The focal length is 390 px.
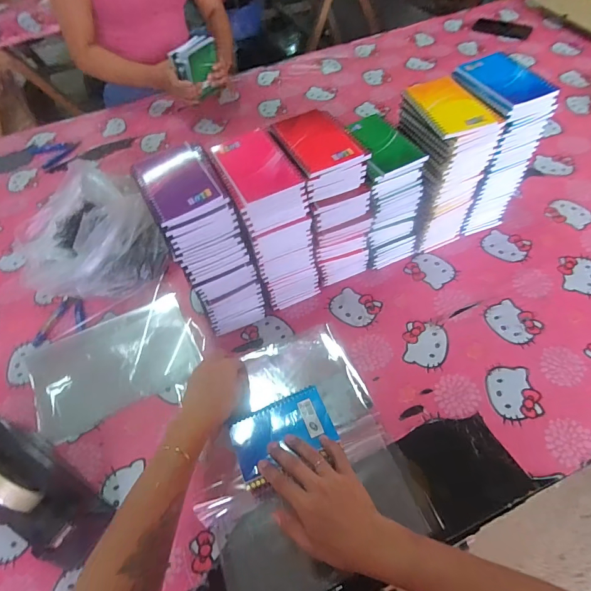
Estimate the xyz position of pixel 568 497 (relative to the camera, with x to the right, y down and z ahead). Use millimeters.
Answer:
(944, 701, 1336)

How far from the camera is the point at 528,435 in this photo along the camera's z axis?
21.72 inches

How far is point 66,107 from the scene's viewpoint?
91.81 inches

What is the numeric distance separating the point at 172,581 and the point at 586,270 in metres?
0.827

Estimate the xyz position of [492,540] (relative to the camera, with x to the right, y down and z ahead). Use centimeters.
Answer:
(63.4, 78.7, 124.0)

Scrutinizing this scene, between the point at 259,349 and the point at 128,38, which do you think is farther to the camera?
the point at 128,38

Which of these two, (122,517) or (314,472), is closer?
(122,517)

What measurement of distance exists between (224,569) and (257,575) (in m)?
0.043

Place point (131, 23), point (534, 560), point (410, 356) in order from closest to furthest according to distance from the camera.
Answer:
point (410, 356) → point (131, 23) → point (534, 560)

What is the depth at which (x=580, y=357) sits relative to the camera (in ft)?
2.026

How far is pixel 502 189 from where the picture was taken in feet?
2.273

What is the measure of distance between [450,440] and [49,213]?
84.7 centimetres

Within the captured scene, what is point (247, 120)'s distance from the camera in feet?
3.406

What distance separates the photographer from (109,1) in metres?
0.991

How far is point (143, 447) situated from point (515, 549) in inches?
50.25

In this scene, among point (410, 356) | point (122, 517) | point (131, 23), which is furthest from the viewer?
point (131, 23)

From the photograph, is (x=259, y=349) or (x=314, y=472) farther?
(x=259, y=349)

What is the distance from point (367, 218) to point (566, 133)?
68.1cm

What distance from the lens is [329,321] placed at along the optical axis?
2.208 feet

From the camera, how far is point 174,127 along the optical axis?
3.448 ft

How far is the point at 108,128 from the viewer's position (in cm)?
104.8

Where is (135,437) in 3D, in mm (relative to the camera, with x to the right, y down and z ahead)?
(-242, 215, 584)

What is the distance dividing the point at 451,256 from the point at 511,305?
13.7 cm
